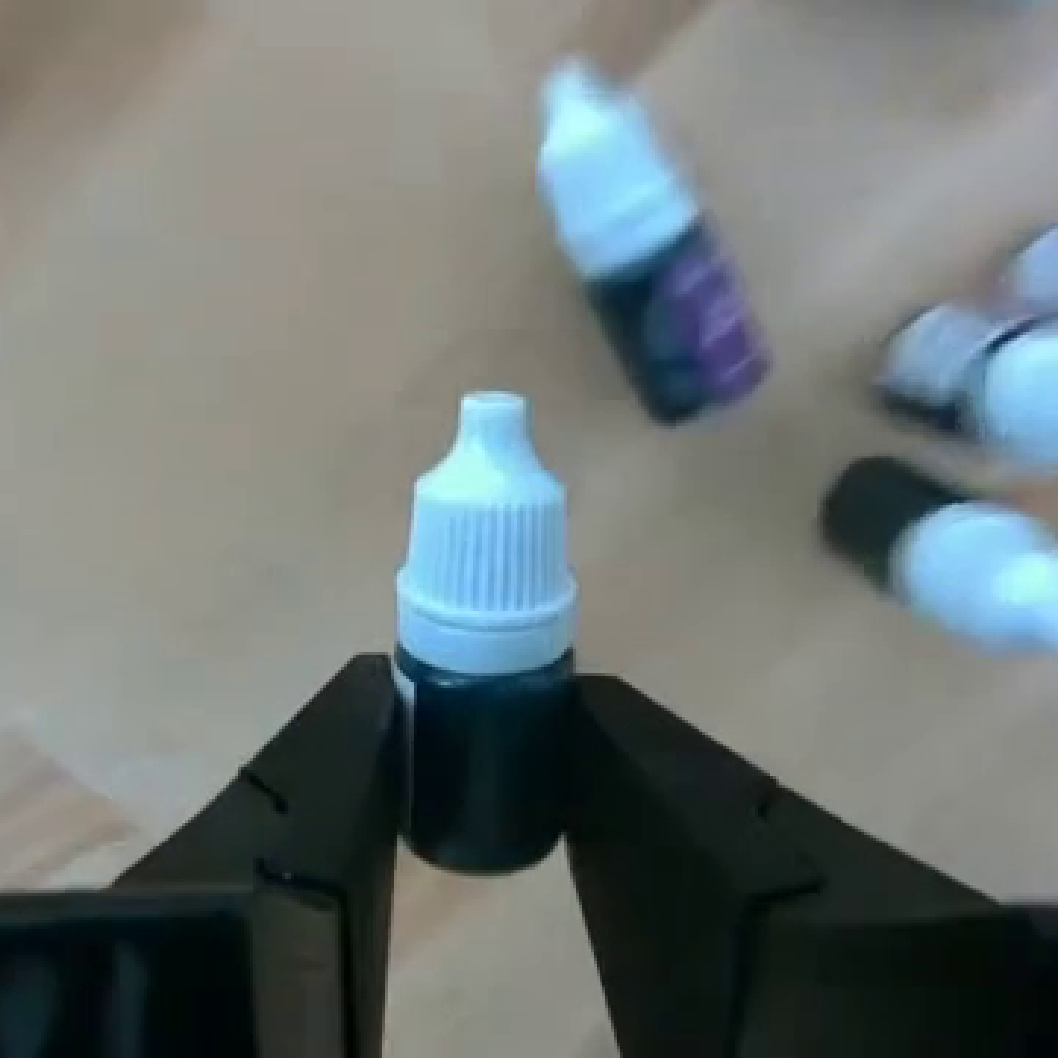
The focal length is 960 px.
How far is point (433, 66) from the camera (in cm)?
12.9
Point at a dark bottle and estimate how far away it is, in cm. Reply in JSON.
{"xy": [671, 307], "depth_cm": 12.4}
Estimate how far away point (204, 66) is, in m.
0.127
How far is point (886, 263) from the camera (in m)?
0.141
